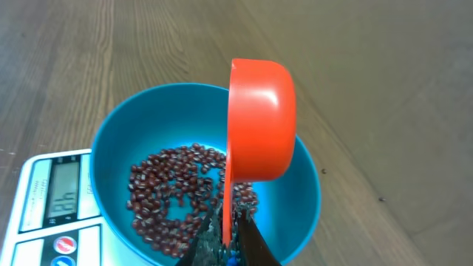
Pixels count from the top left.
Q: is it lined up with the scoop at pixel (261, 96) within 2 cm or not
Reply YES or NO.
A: NO.
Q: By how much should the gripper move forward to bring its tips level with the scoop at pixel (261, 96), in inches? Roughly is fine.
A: Roughly 1 in.
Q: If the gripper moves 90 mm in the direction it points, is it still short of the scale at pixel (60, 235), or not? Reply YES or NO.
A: NO.
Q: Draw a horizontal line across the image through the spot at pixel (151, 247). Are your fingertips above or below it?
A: Above.
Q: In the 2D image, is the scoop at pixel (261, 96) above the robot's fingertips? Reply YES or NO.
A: YES.
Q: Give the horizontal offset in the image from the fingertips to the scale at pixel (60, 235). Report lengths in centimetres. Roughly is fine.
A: Left 13 cm.
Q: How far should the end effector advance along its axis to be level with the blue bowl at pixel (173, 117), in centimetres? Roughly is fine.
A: Roughly 15 cm.
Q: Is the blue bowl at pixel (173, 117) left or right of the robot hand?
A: Left.
